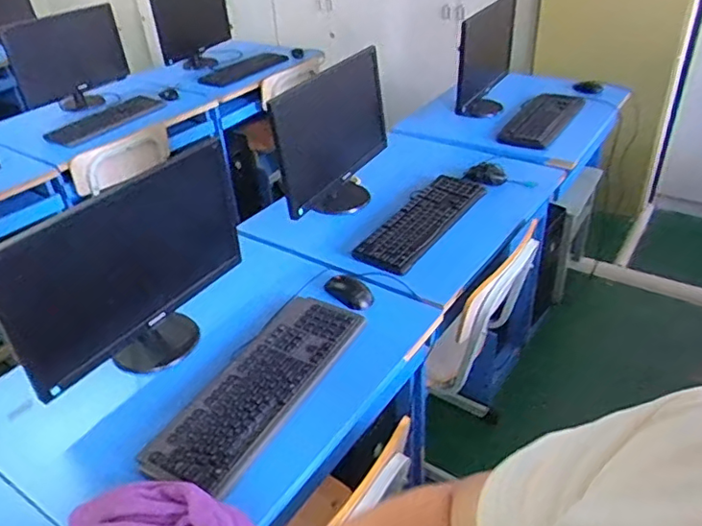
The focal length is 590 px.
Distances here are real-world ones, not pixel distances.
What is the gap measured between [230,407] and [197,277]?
313 mm

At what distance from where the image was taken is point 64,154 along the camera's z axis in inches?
81.35

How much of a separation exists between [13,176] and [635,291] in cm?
242.4

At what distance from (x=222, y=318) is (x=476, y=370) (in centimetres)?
115.2

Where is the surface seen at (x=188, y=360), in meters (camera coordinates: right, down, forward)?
(-0.312, 0.188, 1.130)

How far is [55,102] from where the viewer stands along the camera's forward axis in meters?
2.40

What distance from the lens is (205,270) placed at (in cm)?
118.3

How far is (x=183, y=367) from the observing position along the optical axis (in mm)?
1118

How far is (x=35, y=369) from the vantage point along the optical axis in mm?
920

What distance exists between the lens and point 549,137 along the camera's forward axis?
6.509 feet

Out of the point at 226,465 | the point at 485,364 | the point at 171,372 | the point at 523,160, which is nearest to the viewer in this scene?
the point at 226,465

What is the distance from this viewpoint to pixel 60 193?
6.421 ft

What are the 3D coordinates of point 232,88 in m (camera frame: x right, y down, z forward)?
(-0.494, -0.729, 2.455)

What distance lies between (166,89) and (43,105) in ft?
1.64

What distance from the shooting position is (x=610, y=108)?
2.20 m

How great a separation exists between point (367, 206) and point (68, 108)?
1.54m

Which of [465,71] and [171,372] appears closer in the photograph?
[171,372]

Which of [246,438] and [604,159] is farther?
[604,159]

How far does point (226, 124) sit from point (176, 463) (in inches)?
74.59

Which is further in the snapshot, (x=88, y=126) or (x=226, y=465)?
(x=88, y=126)

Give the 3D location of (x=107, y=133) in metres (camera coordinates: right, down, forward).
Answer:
(-0.879, -0.465, 2.116)

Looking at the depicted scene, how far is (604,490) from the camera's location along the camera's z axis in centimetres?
27.2

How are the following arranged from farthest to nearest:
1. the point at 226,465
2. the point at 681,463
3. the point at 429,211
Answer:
the point at 429,211, the point at 226,465, the point at 681,463
